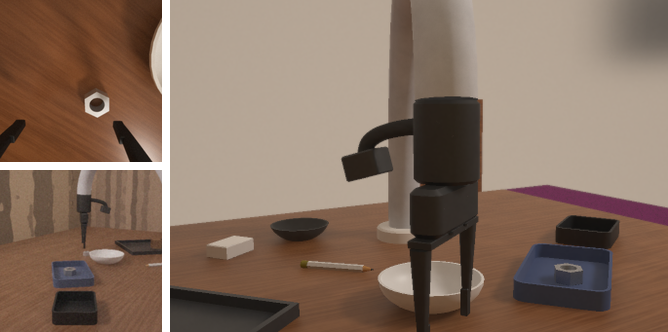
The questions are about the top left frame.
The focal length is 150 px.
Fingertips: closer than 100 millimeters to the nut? yes
